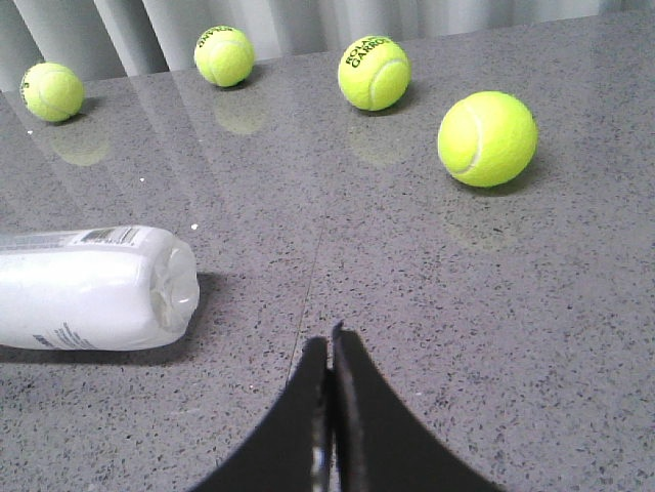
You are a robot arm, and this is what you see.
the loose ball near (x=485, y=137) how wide Maybe 66 millimeters.
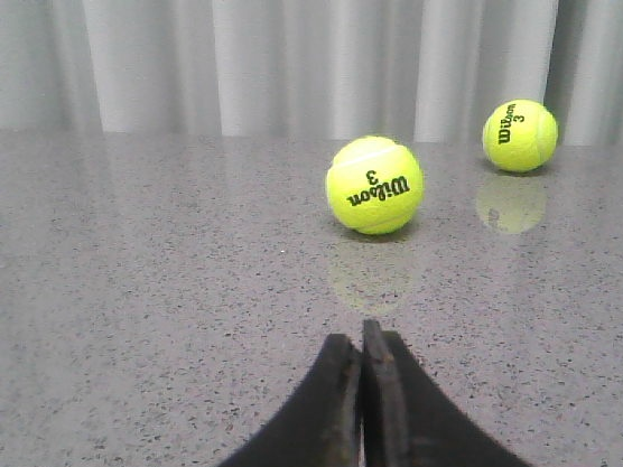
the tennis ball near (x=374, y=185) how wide Maybe 68 millimeters.
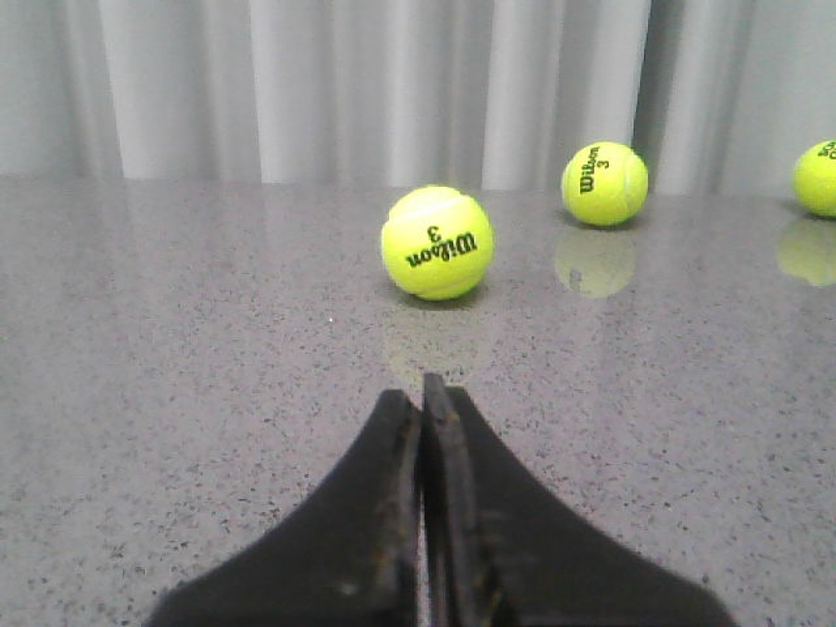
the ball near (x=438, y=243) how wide Maybe 67 millimeters.
